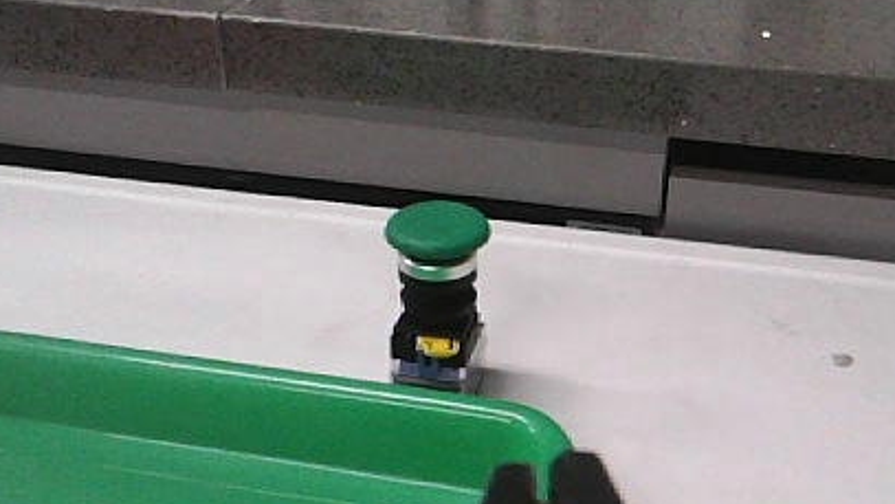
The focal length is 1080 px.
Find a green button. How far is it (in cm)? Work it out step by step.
Position in the image: (434, 232)
Edge pixels: (385, 232), (489, 232)
Size in the image = 489 − 385 = 104 px
True size ≈ 3.7 cm
Depth = focal length × true size / size in the image = 1080 × 3.7 / 104 = 38.4 cm
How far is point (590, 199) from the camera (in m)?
0.561
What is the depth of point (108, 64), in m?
0.553
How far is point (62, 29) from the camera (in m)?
0.548
